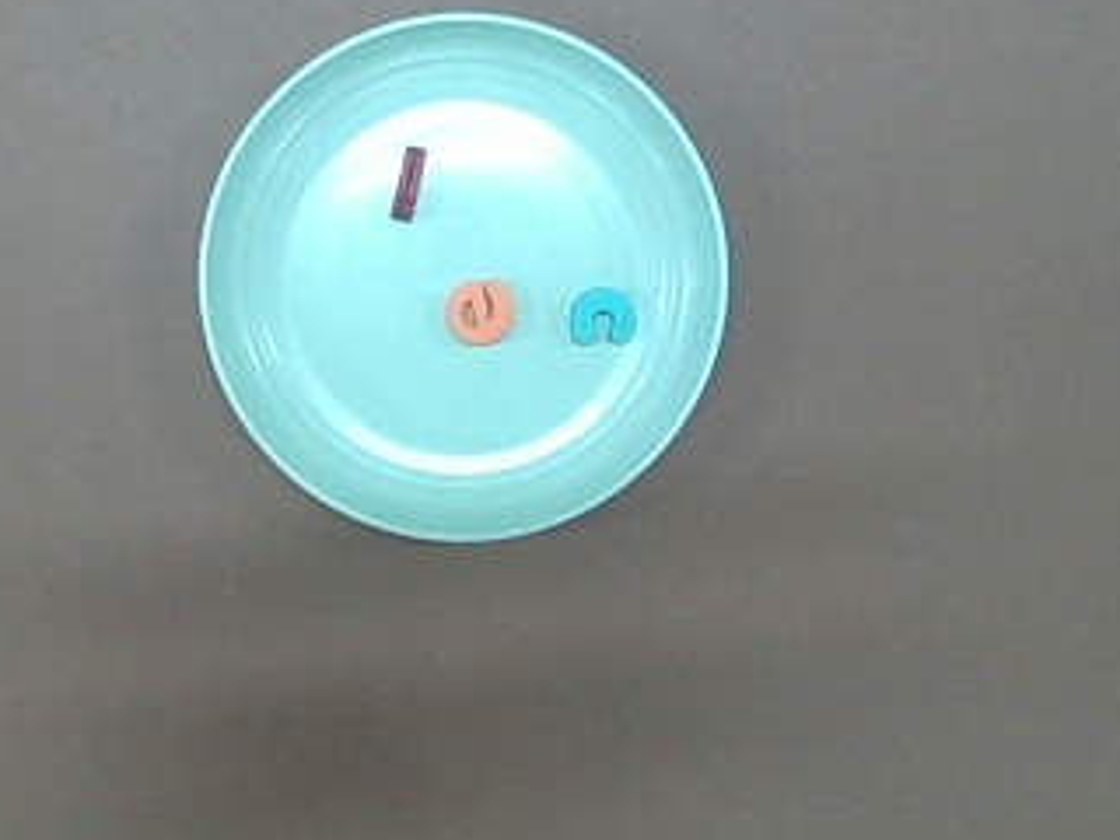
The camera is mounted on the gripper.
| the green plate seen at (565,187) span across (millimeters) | 195 |
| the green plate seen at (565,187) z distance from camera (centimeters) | 52 |
